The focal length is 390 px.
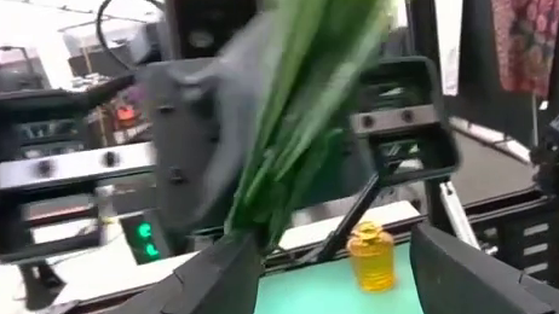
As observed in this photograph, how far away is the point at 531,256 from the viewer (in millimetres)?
709

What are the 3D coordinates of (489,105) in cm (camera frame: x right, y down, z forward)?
(179.1, -43.9, 324.7)

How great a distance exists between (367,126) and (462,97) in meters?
3.847

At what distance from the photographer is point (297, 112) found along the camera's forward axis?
0.087 meters

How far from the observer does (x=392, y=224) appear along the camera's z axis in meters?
0.755

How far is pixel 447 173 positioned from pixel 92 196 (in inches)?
5.35

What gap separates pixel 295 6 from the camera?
0.229 ft

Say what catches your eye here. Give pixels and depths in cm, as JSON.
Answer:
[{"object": "green stems", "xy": [290, 137], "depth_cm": 9.2}]

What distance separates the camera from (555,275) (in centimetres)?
72.5

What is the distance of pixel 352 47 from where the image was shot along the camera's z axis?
7.6 cm

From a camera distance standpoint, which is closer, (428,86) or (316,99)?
(316,99)

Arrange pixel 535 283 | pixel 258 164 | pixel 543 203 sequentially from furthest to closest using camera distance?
pixel 543 203 → pixel 258 164 → pixel 535 283

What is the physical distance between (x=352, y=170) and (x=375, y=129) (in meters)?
0.027

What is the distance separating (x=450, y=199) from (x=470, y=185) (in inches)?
95.95

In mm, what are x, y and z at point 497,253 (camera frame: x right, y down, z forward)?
(415, 182, 709)

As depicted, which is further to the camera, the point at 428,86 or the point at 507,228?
the point at 507,228

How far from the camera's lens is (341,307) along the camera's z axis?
1.908 feet

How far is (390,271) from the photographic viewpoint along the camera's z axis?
598mm
